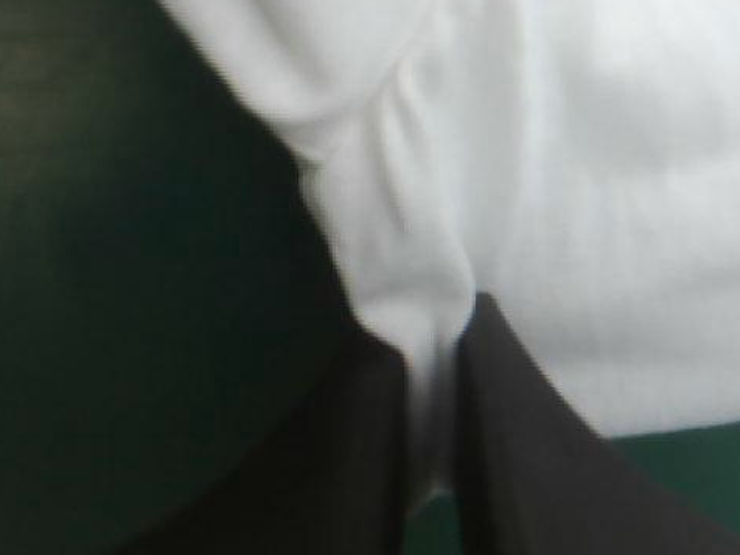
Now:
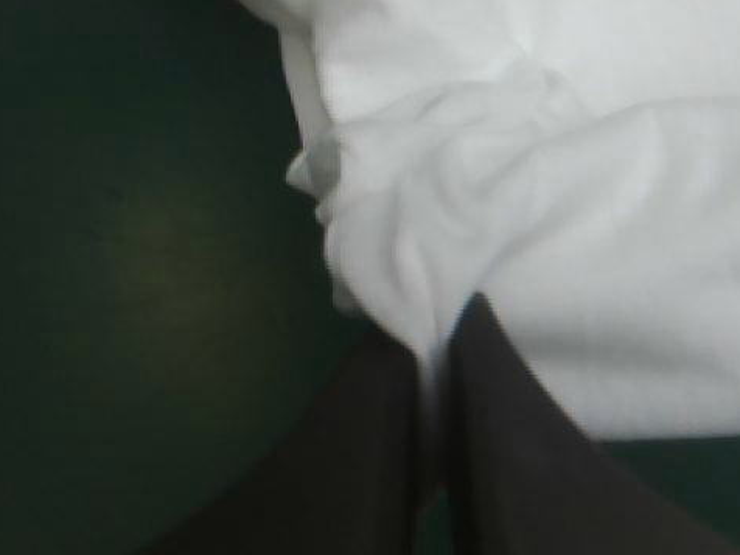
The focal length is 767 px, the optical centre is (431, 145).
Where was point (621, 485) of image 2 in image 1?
on the gripper
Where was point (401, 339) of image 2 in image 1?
on the gripper
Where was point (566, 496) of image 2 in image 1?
on the gripper
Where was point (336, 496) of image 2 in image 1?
on the gripper
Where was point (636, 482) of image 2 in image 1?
on the gripper
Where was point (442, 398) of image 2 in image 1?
on the gripper
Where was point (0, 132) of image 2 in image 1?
out of view
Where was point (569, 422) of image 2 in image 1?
on the gripper
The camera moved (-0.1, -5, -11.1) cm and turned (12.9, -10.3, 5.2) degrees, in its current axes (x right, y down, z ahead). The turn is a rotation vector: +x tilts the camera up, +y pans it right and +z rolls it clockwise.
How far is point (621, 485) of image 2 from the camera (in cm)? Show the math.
In image 1: it moves with the camera, so can't triangulate
Depth ≈ 6.9 cm
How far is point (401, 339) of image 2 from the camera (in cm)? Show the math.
In image 1: it moves with the camera, so can't triangulate
Depth ≈ 9.8 cm
